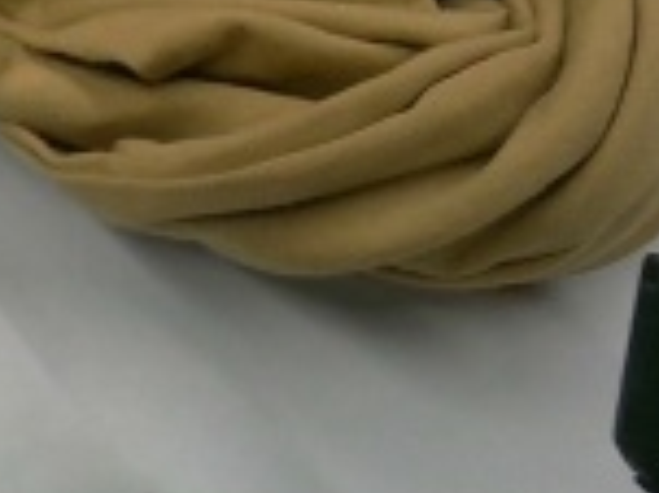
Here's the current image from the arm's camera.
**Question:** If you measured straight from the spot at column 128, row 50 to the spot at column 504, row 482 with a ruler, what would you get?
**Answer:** About 8.5 centimetres

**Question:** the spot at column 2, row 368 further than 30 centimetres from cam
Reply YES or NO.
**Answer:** NO

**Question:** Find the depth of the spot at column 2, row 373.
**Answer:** About 14.6 centimetres

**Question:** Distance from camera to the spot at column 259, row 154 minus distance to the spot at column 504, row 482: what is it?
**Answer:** About -2.4 centimetres

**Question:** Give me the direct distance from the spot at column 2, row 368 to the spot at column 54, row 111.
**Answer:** About 4.4 centimetres

